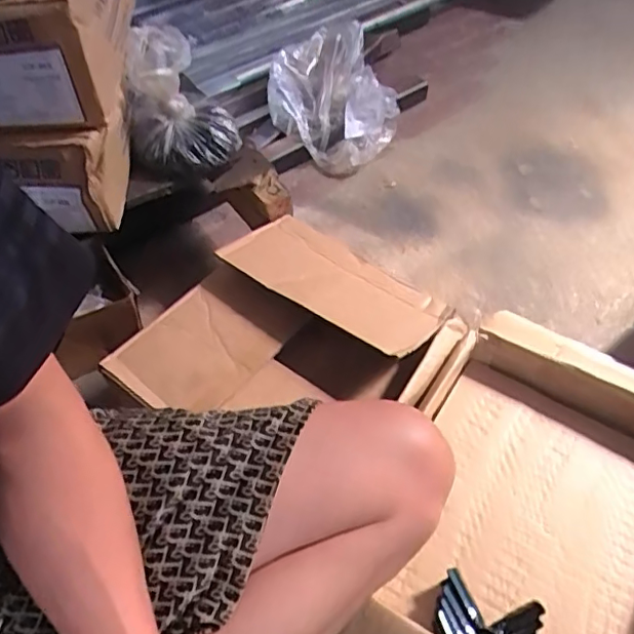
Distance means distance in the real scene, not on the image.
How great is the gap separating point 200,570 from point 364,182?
76.7cm

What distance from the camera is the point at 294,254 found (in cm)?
76.5

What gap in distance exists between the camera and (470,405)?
26.35 inches

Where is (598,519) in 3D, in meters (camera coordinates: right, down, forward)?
(0.283, 0.203, 0.598)

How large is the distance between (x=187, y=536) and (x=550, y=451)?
1.337 feet

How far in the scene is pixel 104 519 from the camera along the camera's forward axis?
0.39 m

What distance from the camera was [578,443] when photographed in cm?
64.9

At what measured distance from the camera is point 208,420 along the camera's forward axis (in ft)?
1.59

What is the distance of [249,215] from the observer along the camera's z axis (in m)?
0.84

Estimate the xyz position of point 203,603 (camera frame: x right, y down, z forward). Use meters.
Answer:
(-0.080, 0.203, 0.421)

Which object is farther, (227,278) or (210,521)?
(227,278)

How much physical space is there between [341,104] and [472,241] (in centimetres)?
33.0

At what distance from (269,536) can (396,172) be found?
0.77 meters

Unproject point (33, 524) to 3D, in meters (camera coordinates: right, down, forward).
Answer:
(-0.180, 0.132, 0.378)

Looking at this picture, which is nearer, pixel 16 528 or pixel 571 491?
pixel 16 528

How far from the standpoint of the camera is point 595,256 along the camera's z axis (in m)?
0.93

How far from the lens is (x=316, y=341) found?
2.151 ft

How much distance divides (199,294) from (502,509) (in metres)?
0.41

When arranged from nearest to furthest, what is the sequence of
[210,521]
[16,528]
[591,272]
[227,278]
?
[16,528] → [210,521] → [227,278] → [591,272]

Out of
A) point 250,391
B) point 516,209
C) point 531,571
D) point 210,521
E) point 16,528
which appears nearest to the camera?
point 16,528

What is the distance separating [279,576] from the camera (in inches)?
17.09

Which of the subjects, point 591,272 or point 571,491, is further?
point 591,272

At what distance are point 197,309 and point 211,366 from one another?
0.08 metres
